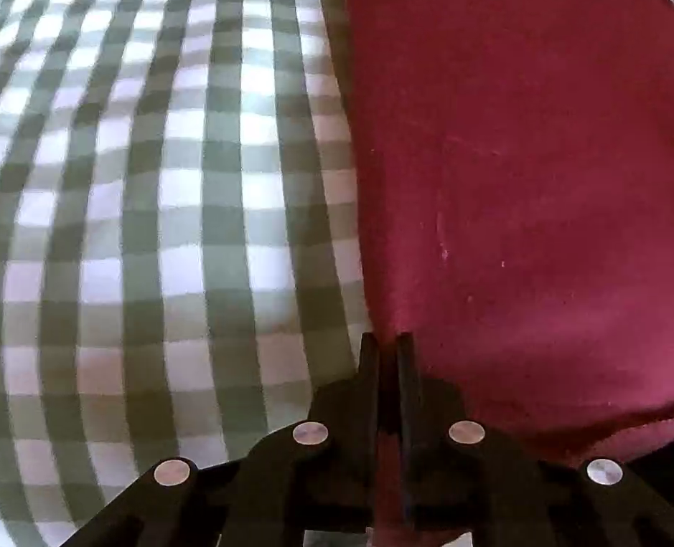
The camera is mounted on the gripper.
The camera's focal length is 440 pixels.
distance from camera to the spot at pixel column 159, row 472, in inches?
2.8 in
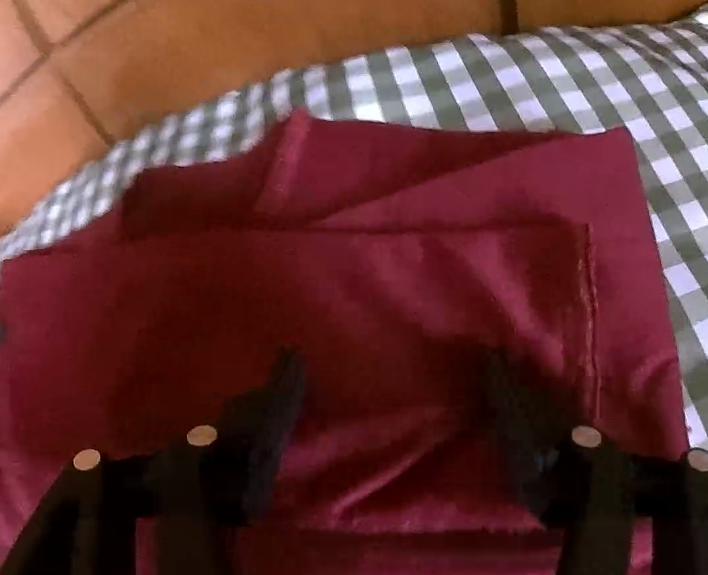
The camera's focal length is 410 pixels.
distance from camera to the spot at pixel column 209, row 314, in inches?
6.2 in
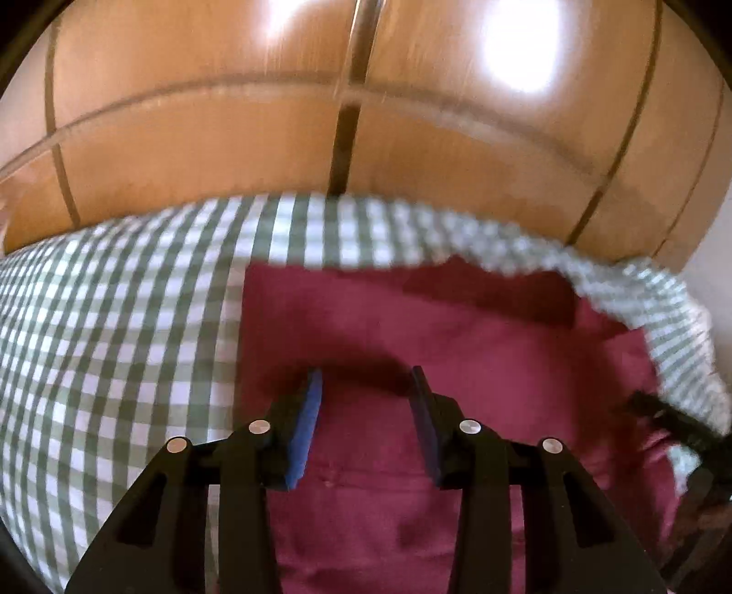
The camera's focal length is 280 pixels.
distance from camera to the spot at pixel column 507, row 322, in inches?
7.0 in
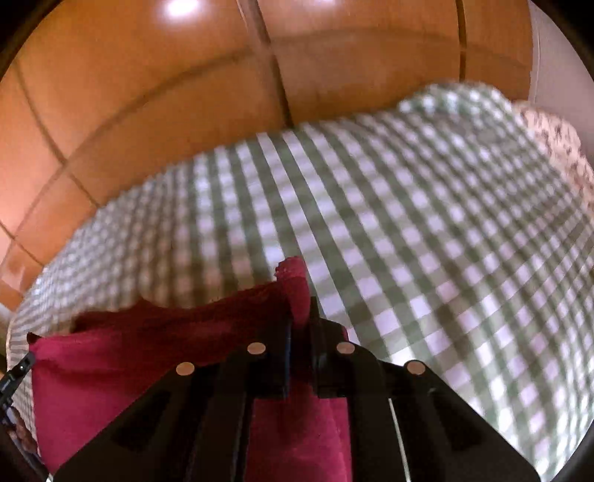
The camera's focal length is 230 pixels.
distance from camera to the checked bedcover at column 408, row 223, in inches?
7.4 in
